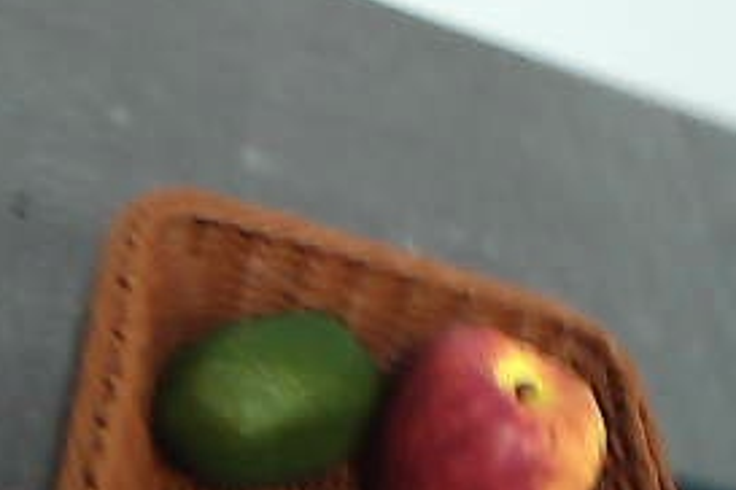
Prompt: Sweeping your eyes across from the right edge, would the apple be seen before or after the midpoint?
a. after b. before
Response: b

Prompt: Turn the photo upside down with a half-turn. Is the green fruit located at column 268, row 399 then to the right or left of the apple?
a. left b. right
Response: b

